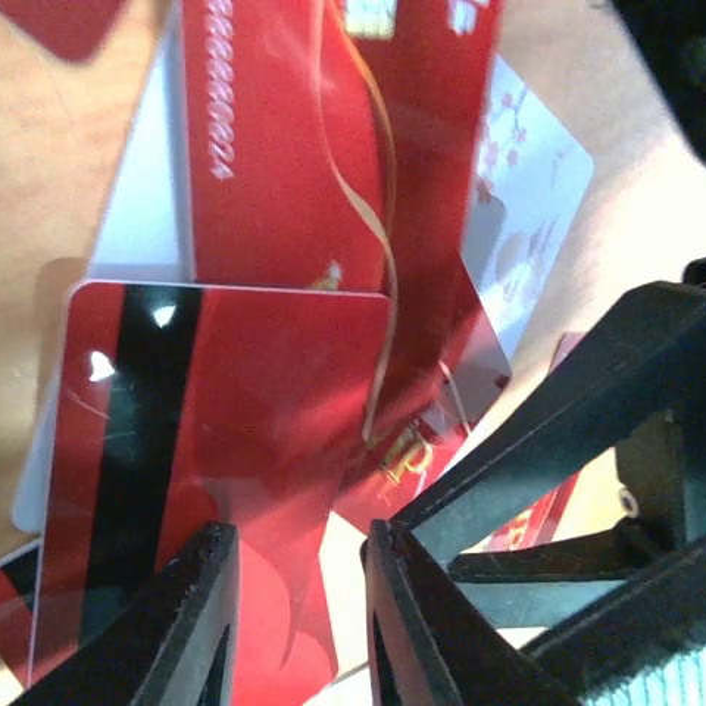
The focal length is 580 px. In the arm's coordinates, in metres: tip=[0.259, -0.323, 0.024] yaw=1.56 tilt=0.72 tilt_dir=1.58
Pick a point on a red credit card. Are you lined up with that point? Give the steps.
Red credit card: pixel (212, 400)
Going straight down, the gripper lands at: (264, 519)
Error right in the image ≈ -0.008 m
Error up in the image ≈ 0.028 m
Image right, in the arm's axes = (cos(yaw), sin(yaw)) = (cos(1.56), sin(1.56)) = (0.011, 1.000)
Image up, in the arm's axes = (-sin(yaw), cos(yaw)) = (-1.000, 0.011)
Move = error right × image right + error up × image up = -0.008 × (0.011, 1.000) + 0.028 × (-1.000, 0.011) = (-0.028, -0.008) m
New position = tip + move = (0.259, -0.323) + (-0.028, -0.008) = (0.231, -0.331) m
Distance to move = √((-0.028)² + (-0.008)²) = 0.029 m
Lined up (within 0.02 m)? 0.029 ≥ 0.02, so no
